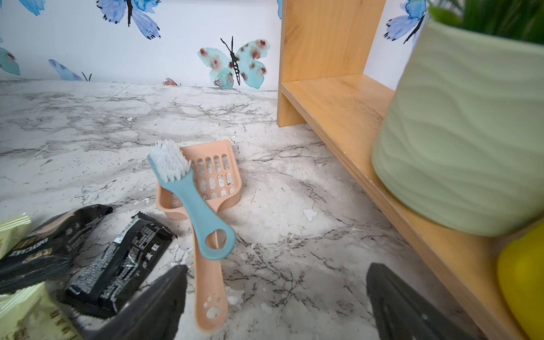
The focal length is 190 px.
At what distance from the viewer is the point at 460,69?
0.277 feet

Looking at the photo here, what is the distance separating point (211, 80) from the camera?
1.444 feet

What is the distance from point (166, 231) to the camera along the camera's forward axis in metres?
0.182

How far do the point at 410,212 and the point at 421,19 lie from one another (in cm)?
41.0

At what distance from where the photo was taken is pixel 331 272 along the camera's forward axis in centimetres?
17.3

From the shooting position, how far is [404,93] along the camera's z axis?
0.115 metres

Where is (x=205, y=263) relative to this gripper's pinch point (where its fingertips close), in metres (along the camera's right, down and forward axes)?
(-0.055, 0.020, 0.058)

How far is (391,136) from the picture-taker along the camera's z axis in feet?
0.419

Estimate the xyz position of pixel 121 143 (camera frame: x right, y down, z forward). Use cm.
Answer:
(-23.0, -3.6, 28.8)

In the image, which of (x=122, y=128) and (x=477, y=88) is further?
(x=122, y=128)

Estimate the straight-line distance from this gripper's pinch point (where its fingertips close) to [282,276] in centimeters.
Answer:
8.3

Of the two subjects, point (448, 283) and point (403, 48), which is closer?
point (448, 283)

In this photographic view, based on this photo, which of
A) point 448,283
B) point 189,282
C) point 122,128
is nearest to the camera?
point 448,283

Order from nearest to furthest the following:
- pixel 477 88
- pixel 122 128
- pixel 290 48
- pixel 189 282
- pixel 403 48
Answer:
pixel 477 88, pixel 189 282, pixel 290 48, pixel 122 128, pixel 403 48

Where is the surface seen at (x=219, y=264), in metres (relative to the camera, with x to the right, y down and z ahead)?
(-0.043, 0.071, 0.152)

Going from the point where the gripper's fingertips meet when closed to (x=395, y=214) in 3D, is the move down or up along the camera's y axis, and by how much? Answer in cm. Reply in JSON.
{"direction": "up", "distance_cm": 2.0}

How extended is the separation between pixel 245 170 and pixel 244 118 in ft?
0.424

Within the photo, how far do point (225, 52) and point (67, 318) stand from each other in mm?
430

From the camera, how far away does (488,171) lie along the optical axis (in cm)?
8.9

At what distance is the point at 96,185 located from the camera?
9.11 inches

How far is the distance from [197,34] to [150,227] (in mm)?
374

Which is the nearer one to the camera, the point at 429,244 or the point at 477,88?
the point at 477,88

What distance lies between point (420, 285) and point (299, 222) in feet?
0.380

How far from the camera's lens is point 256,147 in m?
0.294

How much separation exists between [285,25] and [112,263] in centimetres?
29.1

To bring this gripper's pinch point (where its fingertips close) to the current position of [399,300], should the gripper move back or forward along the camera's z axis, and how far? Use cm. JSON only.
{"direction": "back", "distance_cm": 1.9}

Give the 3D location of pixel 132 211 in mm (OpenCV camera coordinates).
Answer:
(-155, 43, 209)
